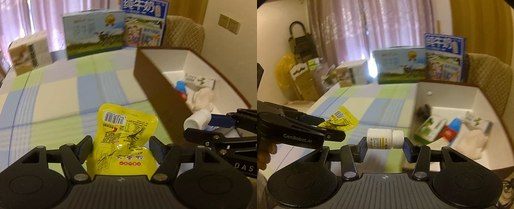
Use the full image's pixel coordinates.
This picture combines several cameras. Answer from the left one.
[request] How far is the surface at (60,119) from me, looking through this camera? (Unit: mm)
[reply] roughly 327 mm
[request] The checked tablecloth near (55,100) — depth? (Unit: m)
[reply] roughly 0.367 m
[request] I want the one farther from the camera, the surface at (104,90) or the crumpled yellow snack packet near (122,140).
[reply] the surface at (104,90)
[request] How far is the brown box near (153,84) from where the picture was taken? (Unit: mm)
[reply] roughly 357 mm
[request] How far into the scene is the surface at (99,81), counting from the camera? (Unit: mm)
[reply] roughly 448 mm
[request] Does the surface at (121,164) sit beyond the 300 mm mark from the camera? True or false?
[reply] false
